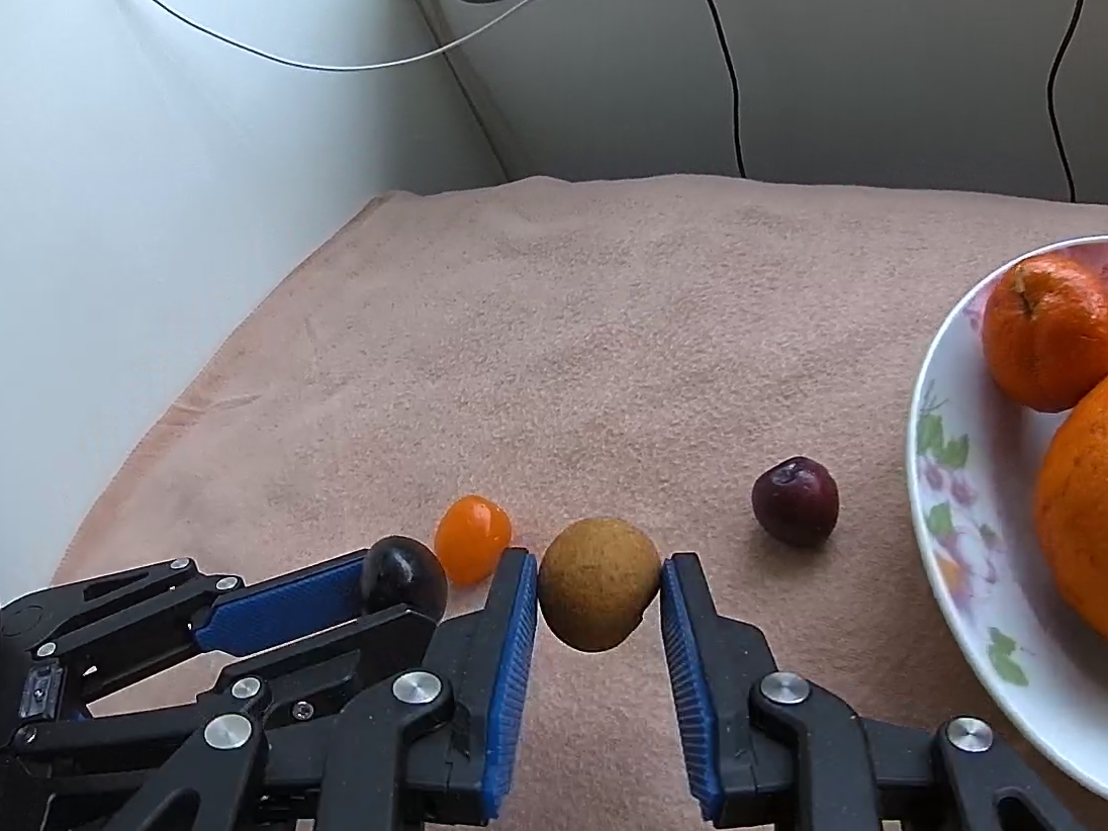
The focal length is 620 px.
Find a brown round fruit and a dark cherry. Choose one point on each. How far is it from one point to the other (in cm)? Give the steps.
Brown round fruit: pixel (601, 565), depth ≈ 11.6 cm
Dark cherry: pixel (792, 496), depth ≈ 16.0 cm
Offset in the image plane ≈ 5.2 cm
Depth offset = 16.0 − 11.6 = 4.4 cm
Straight-line distance = √(offset in the image plane² + depth offset²) = √(5.2² + 4.4²) = 6.8 cm
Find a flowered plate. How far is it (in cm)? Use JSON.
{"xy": [1068, 698], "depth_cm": 9.1}
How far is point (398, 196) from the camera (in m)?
0.464
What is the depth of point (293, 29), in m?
0.377
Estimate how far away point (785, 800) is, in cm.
6.3
